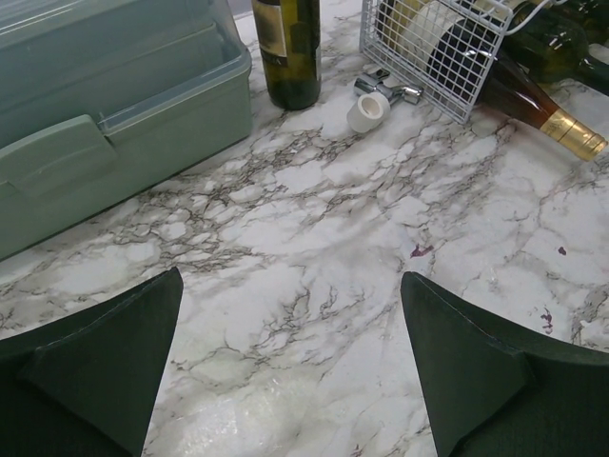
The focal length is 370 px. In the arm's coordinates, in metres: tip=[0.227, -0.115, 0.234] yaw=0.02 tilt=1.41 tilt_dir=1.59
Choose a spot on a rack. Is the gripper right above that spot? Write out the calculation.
Rack: at (428, 52)
Where the gripper would land: (312, 378)
Error right in the image ≈ 0.155 m
Error up in the image ≈ 0.374 m
Image right, in the arm's axes = (cos(yaw), sin(yaw)) = (cos(0.02), sin(0.02)) = (1.000, 0.020)
Image up, in the arm's axes = (-sin(yaw), cos(yaw)) = (-0.020, 1.000)
Move = error right * image right + error up * image up = 0.155 * (1.000, 0.020) + 0.374 * (-0.020, 1.000) = (0.148, 0.377) m
New position = tip + move = (0.227, -0.115) + (0.148, 0.377) = (0.375, 0.262) m
Length of the move = sqrt(0.148^2 + 0.377^2) = 0.405 m
Lined up (within 0.02 m)? 0.405 >= 0.02, so no
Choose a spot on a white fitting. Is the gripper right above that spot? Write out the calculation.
White fitting: at (376, 100)
Where the gripper would land: (312, 378)
Error right in the image ≈ 0.081 m
Error up in the image ≈ 0.296 m
Image right, in the arm's axes = (cos(yaw), sin(yaw)) = (cos(0.02), sin(0.02)) = (1.000, 0.020)
Image up, in the arm's axes = (-sin(yaw), cos(yaw)) = (-0.020, 1.000)
Move = error right * image right + error up * image up = 0.081 * (1.000, 0.020) + 0.296 * (-0.020, 1.000) = (0.075, 0.298) m
New position = tip + move = (0.227, -0.115) + (0.075, 0.298) = (0.302, 0.183) m
Length of the move = sqrt(0.075^2 + 0.298^2) = 0.307 m
Lined up (within 0.02 m)? 0.307 >= 0.02, so no
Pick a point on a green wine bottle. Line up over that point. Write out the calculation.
Green wine bottle: at (290, 49)
Where the gripper would land: (312, 378)
Error right in the image ≈ -0.016 m
Error up in the image ≈ 0.335 m
Image right, in the arm's axes = (cos(yaw), sin(yaw)) = (cos(0.02), sin(0.02)) = (1.000, 0.020)
Image up, in the arm's axes = (-sin(yaw), cos(yaw)) = (-0.020, 1.000)
Move = error right * image right + error up * image up = -0.016 * (1.000, 0.020) + 0.335 * (-0.020, 1.000) = (-0.023, 0.335) m
New position = tip + move = (0.227, -0.115) + (-0.023, 0.335) = (0.204, 0.220) m
Length of the move = sqrt((-0.023)^2 + 0.335^2) = 0.336 m
Already lined up (within 0.02 m)? 0.336 >= 0.02, so no
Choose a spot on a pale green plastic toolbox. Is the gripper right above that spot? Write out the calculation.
Pale green plastic toolbox: at (96, 114)
Where the gripper would land: (312, 378)
Error right in the image ≈ -0.193 m
Error up in the image ≈ 0.212 m
Image right, in the arm's axes = (cos(yaw), sin(yaw)) = (cos(0.02), sin(0.02)) = (1.000, 0.020)
Image up, in the arm's axes = (-sin(yaw), cos(yaw)) = (-0.020, 1.000)
Move = error right * image right + error up * image up = -0.193 * (1.000, 0.020) + 0.212 * (-0.020, 1.000) = (-0.197, 0.208) m
New position = tip + move = (0.227, -0.115) + (-0.197, 0.208) = (0.030, 0.093) m
Length of the move = sqrt((-0.197)^2 + 0.208^2) = 0.286 m
Lined up (within 0.02 m)? 0.286 >= 0.02, so no
